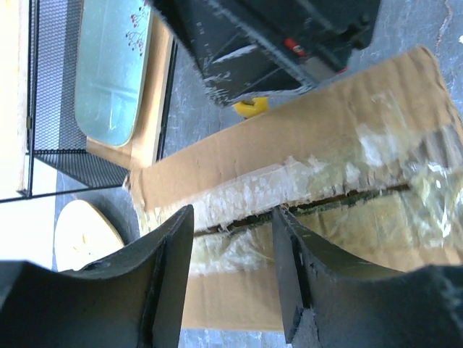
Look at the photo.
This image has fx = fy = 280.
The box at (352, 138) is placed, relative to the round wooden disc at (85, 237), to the right in this shot.
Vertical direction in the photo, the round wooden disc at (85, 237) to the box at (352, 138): up.
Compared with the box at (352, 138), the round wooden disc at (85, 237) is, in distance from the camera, farther.
